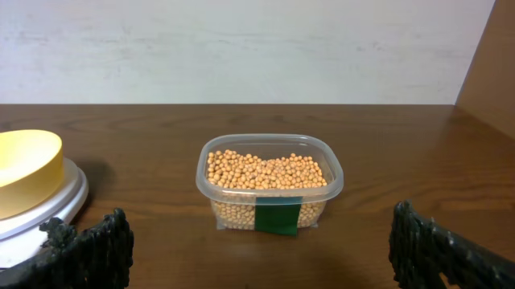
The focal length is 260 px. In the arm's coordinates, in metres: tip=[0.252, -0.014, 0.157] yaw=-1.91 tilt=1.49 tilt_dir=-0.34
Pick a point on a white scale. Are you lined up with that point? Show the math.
White scale: pixel (22, 237)
Spot straight below the gripper: below the picture
Offset right in the picture ≈ -0.232 m
Offset up in the picture ≈ 0.112 m
Picture right, in the arm's axes = (cos(yaw), sin(yaw)) = (cos(-1.91), sin(-1.91)) = (-0.333, -0.943)
Picture up, in the arm's axes = (-sin(yaw), cos(yaw)) = (0.943, -0.333)
Move = offset right × picture right + offset up × picture up = -0.232 × (-0.333, -0.943) + 0.112 × (0.943, -0.333) = (0.183, 0.181) m
Target = tip + move = (0.252, -0.014) + (0.183, 0.181) = (0.435, 0.167) m
Distance to move = √(0.183² + 0.181²) = 0.257 m
Lined up (within 0.02 m)? 0.257 ≥ 0.02, so no
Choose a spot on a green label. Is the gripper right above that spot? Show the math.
Green label: pixel (276, 216)
Spot straight below the gripper: below the picture
Offset right in the picture ≈ 0.022 m
Offset up in the picture ≈ 0.135 m
Picture right, in the arm's axes = (cos(yaw), sin(yaw)) = (cos(-1.91), sin(-1.91)) = (-0.333, -0.943)
Picture up, in the arm's axes = (-sin(yaw), cos(yaw)) = (0.943, -0.333)
Move = offset right × picture right + offset up × picture up = 0.022 × (-0.333, -0.943) + 0.135 × (0.943, -0.333) = (0.120, -0.066) m
Target = tip + move = (0.252, -0.014) + (0.120, -0.066) = (0.372, -0.080) m
Distance to move = √(0.120² + (-0.066)²) = 0.137 m
Lined up (within 0.02 m)? 0.137 ≥ 0.02, so no
